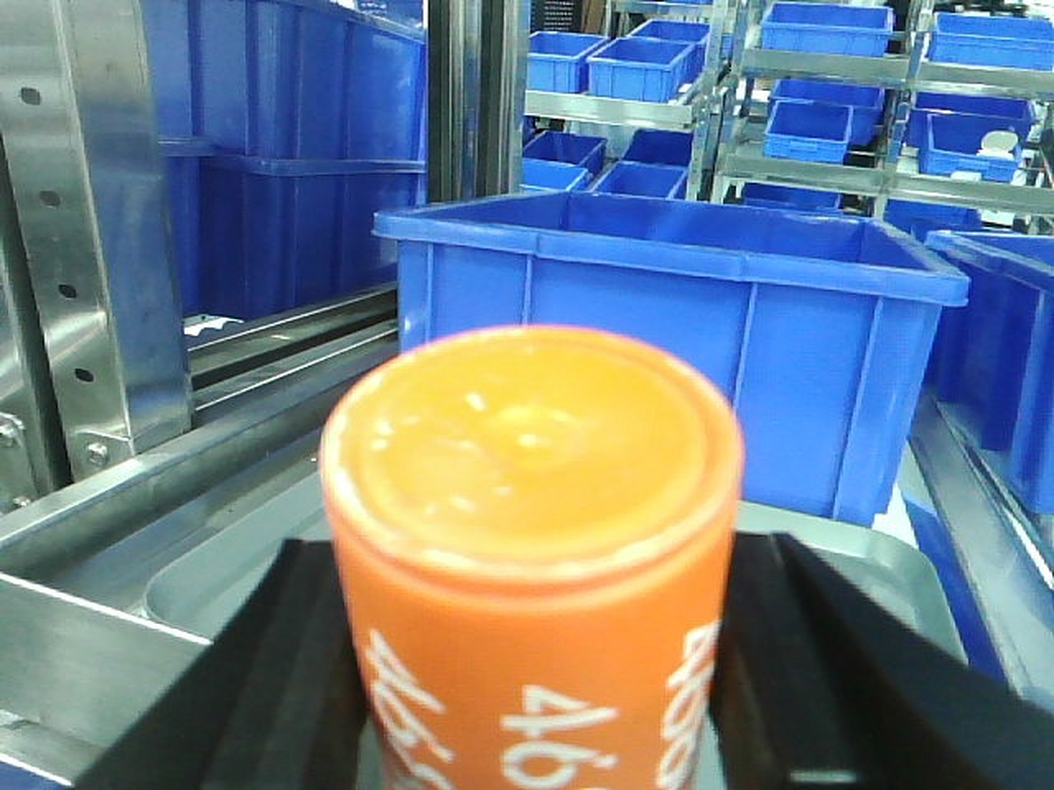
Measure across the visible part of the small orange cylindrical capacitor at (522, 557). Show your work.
Physical size ≈ 4.1 cm
Edges: (336, 557), (730, 557)
Size in the image = 730 − 336 = 394 px
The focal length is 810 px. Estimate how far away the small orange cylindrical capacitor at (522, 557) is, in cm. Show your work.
Distance = focal length × physical size / size in the image = 810 × 4.1 / 394 = 8.4 cm
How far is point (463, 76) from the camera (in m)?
0.932
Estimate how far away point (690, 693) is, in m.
0.090
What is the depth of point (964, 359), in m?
0.766
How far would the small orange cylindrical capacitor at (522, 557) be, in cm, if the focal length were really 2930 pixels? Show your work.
Distance = focal length × physical size / size in the image = 2930 × 4.1 / 394 = 30.5 cm
